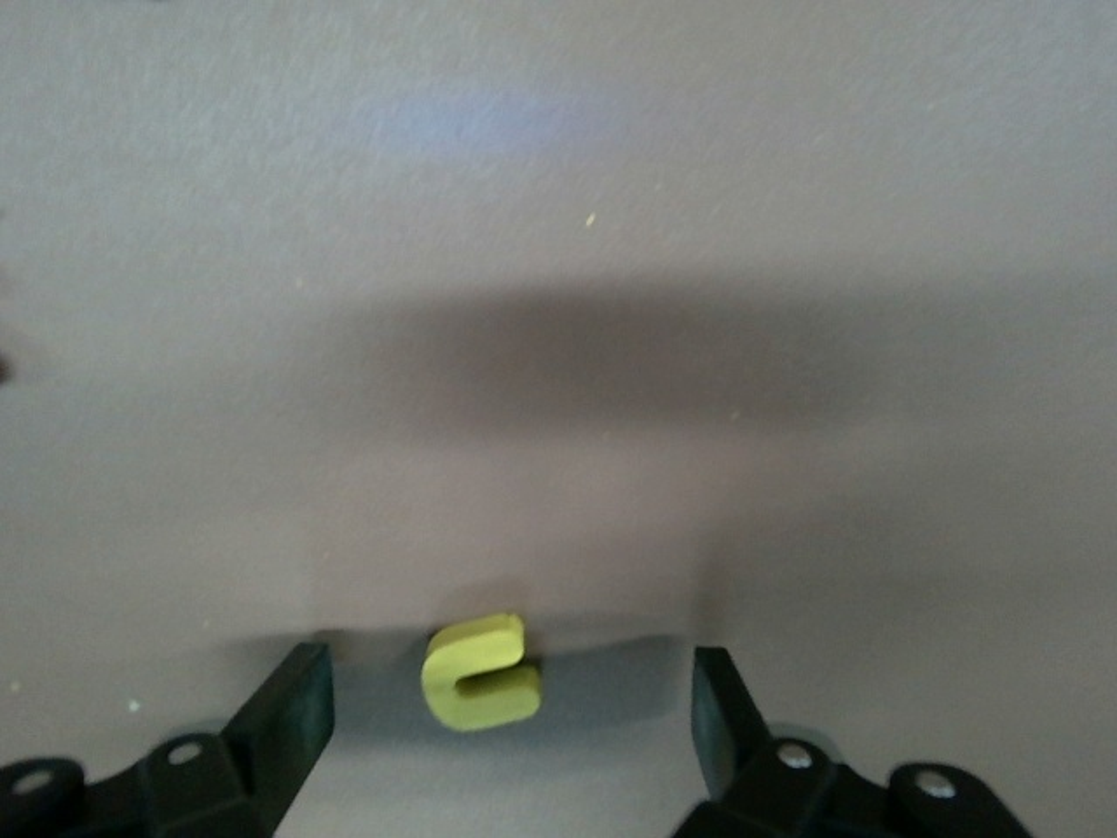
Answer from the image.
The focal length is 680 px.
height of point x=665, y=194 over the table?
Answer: ~0.0 cm
